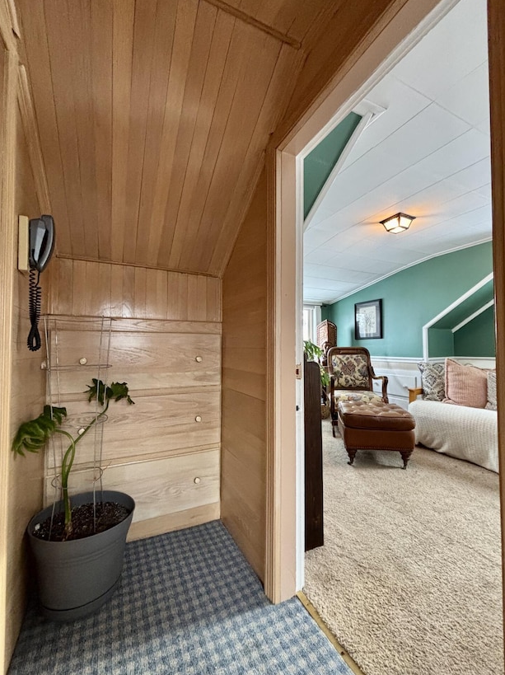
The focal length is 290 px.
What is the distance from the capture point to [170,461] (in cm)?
180

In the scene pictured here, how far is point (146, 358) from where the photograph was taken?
1778 mm

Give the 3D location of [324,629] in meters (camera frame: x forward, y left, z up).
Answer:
(1.15, -0.29, -1.18)

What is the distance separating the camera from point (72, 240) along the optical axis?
156cm

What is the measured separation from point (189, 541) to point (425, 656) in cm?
119

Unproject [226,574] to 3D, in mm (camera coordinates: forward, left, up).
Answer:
(1438, 133, -1193)

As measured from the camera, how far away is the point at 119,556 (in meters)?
1.30

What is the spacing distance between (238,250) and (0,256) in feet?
3.68

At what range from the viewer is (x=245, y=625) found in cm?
116

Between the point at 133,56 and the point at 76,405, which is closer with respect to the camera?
the point at 133,56

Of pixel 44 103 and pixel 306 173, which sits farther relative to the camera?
pixel 306 173

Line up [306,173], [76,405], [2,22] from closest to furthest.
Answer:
[2,22], [76,405], [306,173]

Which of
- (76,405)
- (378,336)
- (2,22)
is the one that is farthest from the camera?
(378,336)

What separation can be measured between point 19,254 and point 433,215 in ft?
11.3

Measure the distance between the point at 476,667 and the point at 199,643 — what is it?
1016mm

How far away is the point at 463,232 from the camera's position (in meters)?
3.38

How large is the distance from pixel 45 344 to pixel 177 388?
2.48 ft

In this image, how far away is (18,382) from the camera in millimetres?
1061

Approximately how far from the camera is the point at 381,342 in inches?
195

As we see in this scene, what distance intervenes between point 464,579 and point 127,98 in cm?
265

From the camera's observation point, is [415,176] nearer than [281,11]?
No

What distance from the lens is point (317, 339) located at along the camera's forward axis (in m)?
6.07

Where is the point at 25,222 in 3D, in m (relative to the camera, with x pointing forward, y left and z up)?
(1.05, 0.83, 0.42)
